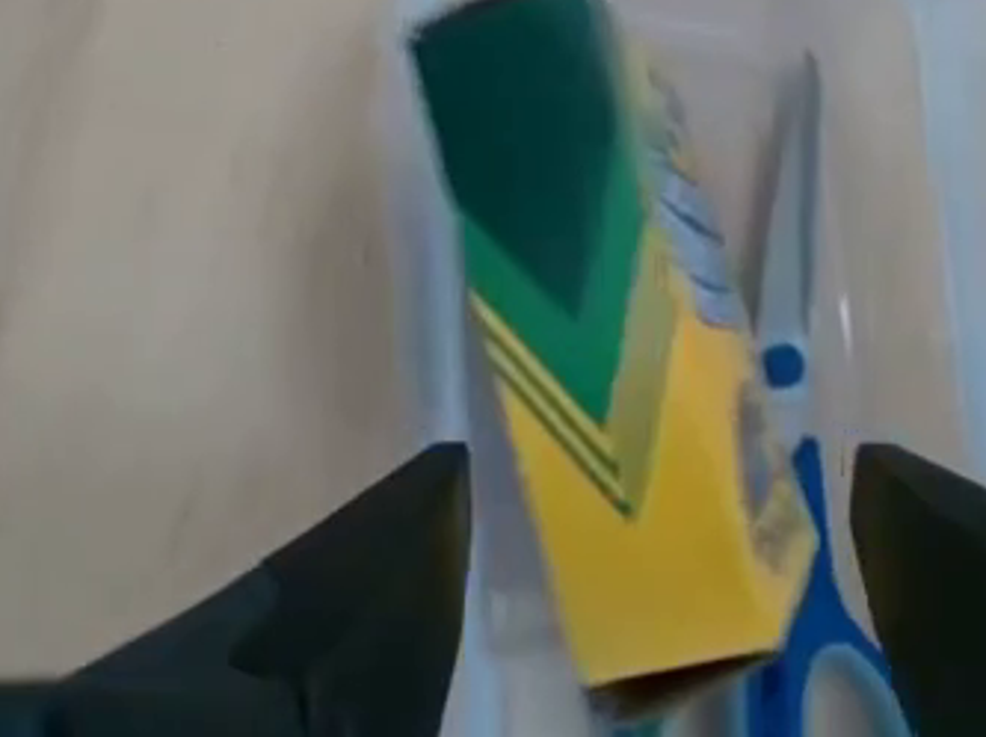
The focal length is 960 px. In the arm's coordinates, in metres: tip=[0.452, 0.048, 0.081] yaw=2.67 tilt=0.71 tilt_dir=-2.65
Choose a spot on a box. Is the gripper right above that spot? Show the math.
Box: at (593, 406)
Where the gripper would land: (533, 515)
Error right in the image ≈ 0.007 m
Error up in the image ≈ 0.016 m
Image right, in the arm's axes = (cos(yaw), sin(yaw)) = (cos(2.67), sin(2.67)) = (-0.891, 0.454)
Image up, in the arm's axes = (-sin(yaw), cos(yaw)) = (-0.454, -0.891)
Move = error right · image right + error up · image up = 0.007 · (-0.891, 0.454) + 0.016 · (-0.454, -0.891) = (-0.014, -0.011) m
Target = tip + move = (0.452, 0.048) + (-0.014, -0.011) = (0.438, 0.037) m
Distance to move = √((-0.014)² + (-0.011)²) = 0.018 m
Lined up (within 0.02 m)? 0.018 < 0.02, so yes
